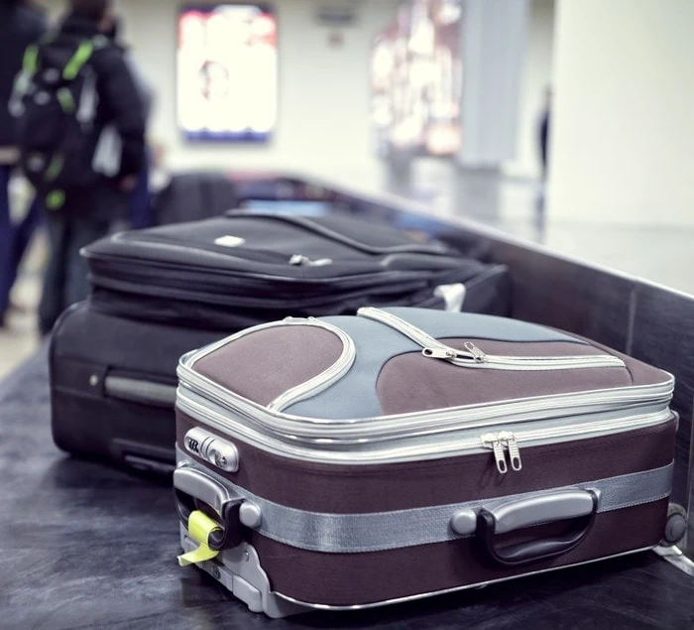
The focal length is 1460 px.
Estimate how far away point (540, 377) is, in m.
1.633
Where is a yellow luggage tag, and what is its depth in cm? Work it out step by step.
Position in the image: (200, 537)
Edge pixels: (194, 564), (204, 513)
Size in the image = √((204 - 194)² + (564 - 513)²) = 52 px
Physical size ≈ 5.7 cm
Distance = focal length · physical size / size in the image = 1460 · 5.7 / 52 = 160.0 cm
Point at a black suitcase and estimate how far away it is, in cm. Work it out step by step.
Position in the image: (217, 305)
Edge pixels: (51, 372), (503, 269)
Size in the image = √((503 - 51)² + (372 - 269)²) = 464 px
Physical size ≈ 63.7 cm
Distance = focal length · physical size / size in the image = 1460 · 63.7 / 464 = 200.4 cm
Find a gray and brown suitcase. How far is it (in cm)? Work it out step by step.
Position in the image: (411, 454)
Edge pixels: (177, 470), (673, 442)
Size in the image = √((673 - 177)² + (470 - 442)²) = 497 px
Physical size ≈ 53.8 cm
Distance = focal length · physical size / size in the image = 1460 · 53.8 / 497 = 158.0 cm
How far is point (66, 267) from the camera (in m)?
4.717
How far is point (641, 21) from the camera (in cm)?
269.2
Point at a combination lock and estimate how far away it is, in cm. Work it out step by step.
Position in the image: (212, 449)
Edge pixels: (185, 434), (238, 464)
Size in the image = √((238 - 185)² + (464 - 434)²) = 61 px
Physical size ≈ 6.7 cm
Distance = focal length · physical size / size in the image = 1460 · 6.7 / 61 = 160.4 cm
